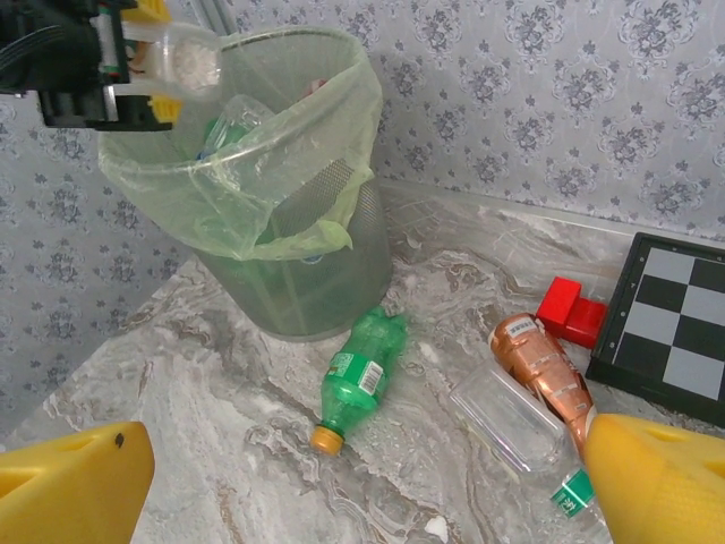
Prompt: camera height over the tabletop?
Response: The lens's height over the tabletop is 44.0 centimeters.

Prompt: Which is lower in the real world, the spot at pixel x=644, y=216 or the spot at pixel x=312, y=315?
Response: Of the spot at pixel x=644, y=216 and the spot at pixel x=312, y=315, the spot at pixel x=644, y=216 is lower.

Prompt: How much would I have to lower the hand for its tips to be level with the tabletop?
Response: The tool tip's height over the tabletop is 34.9 centimeters.

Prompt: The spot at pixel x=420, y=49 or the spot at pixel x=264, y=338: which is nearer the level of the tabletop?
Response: The one that's lower is the spot at pixel x=264, y=338.

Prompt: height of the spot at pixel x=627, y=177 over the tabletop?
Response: Measured up from the tabletop, the spot at pixel x=627, y=177 is at 5.6 centimeters.

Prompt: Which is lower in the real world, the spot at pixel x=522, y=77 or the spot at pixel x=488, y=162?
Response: Of the spot at pixel x=522, y=77 and the spot at pixel x=488, y=162, the spot at pixel x=488, y=162 is lower.

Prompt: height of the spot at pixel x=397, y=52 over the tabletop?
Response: The spot at pixel x=397, y=52 is 20.1 centimeters above the tabletop.

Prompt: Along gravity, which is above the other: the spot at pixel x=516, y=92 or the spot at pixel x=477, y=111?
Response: The one that's higher is the spot at pixel x=516, y=92.

